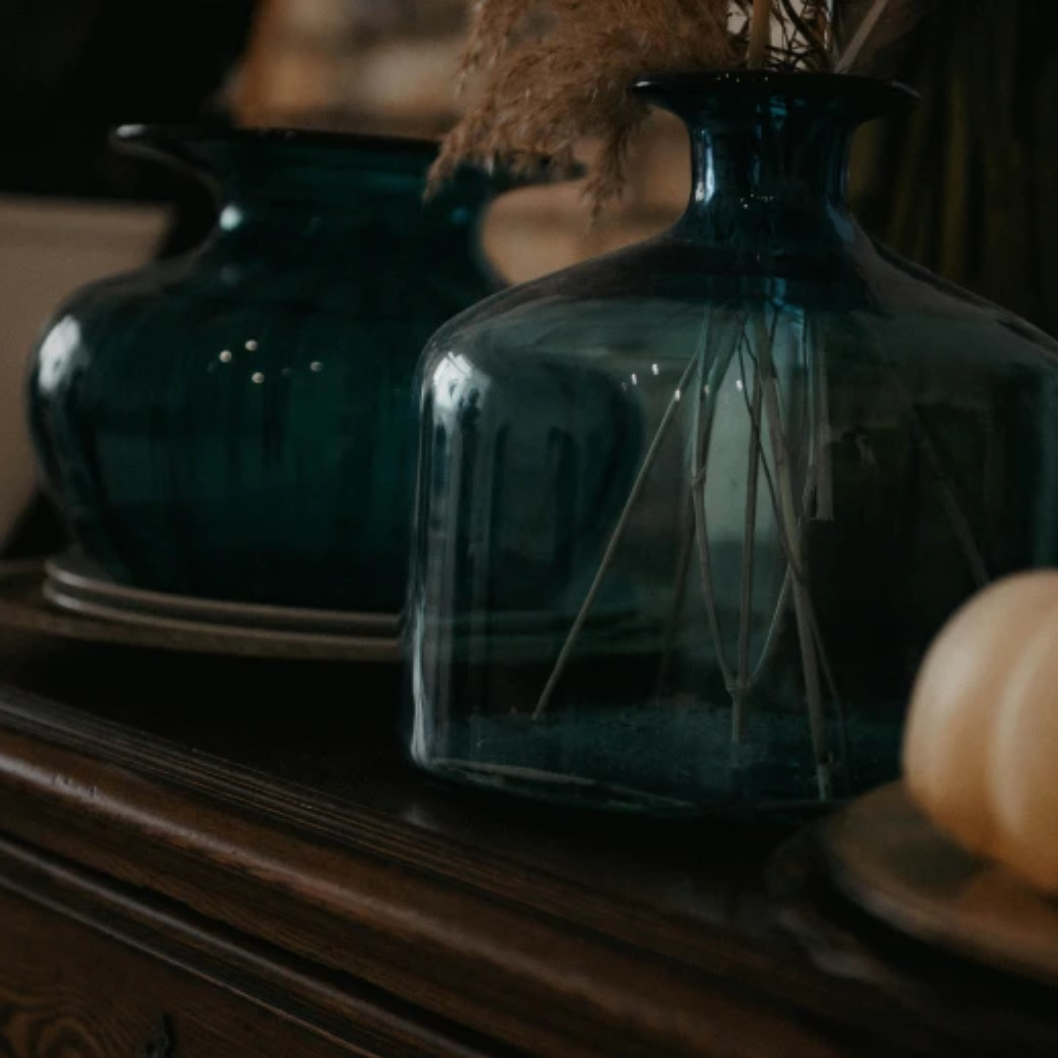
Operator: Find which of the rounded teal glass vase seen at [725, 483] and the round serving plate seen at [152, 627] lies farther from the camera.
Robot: the round serving plate
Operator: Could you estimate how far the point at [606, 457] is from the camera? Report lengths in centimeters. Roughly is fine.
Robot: 102 cm
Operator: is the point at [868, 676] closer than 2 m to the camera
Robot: yes
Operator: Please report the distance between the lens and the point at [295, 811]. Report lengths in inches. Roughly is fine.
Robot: 40 in
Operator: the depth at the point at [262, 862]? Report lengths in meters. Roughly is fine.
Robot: 1.01 m
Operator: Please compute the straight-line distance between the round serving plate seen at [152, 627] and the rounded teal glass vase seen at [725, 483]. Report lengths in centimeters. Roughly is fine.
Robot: 34 cm
